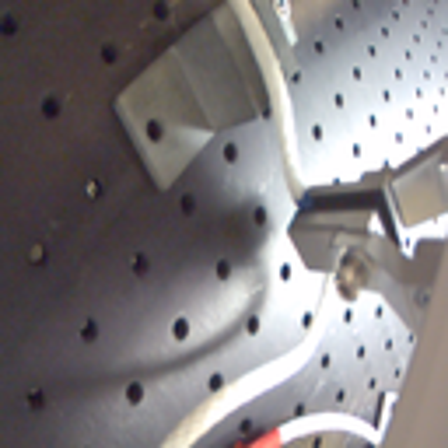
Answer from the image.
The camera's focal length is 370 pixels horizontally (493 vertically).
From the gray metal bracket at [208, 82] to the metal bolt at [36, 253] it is 74 millimetres.
